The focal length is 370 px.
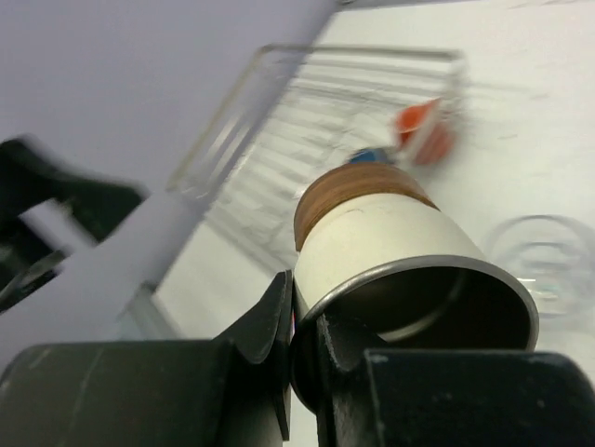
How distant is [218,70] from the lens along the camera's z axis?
0.680m

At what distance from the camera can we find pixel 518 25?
1.570ft

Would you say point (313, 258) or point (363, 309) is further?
point (363, 309)

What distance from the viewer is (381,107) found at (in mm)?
563

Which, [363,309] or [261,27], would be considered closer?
[363,309]

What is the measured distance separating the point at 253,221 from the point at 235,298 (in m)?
0.135

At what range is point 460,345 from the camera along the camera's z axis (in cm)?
14.3

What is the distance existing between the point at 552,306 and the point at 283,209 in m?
0.390

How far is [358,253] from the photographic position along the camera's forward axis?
108 mm

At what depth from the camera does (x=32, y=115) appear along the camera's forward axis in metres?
0.536

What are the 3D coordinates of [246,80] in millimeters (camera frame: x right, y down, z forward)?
(-115, -294, 722)

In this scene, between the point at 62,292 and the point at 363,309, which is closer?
the point at 363,309

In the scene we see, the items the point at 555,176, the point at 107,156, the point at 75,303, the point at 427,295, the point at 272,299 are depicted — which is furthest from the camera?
the point at 75,303

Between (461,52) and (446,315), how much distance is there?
1.618ft

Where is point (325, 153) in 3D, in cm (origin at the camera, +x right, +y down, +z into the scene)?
(3.4, -12.3, 59.4)

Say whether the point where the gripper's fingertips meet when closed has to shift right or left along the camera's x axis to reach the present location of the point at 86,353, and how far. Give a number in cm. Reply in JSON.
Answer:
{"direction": "left", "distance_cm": 1.9}

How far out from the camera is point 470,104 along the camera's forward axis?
1.547 ft

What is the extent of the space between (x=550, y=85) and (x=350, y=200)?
423mm

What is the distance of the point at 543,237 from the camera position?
36.1cm

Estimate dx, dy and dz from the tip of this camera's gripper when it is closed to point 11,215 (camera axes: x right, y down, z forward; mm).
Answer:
(-203, -27, 102)

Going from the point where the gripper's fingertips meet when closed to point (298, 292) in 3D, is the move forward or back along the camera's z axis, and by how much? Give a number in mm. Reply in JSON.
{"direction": "back", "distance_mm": 29}

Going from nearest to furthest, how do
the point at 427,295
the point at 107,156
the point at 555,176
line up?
the point at 427,295, the point at 555,176, the point at 107,156

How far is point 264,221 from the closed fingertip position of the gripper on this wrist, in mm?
471

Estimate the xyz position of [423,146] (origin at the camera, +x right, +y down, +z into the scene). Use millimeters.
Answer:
(134, -93, 413)

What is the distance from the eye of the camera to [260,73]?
0.733 metres

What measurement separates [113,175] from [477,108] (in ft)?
1.918

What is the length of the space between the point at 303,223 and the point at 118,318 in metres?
0.735
